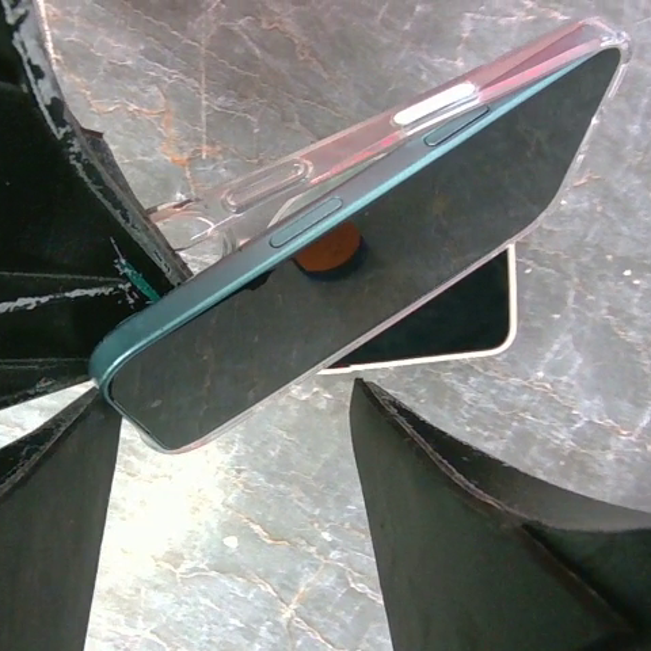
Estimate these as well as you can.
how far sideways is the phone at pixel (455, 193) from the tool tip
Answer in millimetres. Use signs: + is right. 52
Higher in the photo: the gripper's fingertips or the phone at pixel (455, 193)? the phone at pixel (455, 193)
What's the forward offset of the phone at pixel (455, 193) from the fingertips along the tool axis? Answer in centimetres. 2.9
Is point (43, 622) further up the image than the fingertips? no
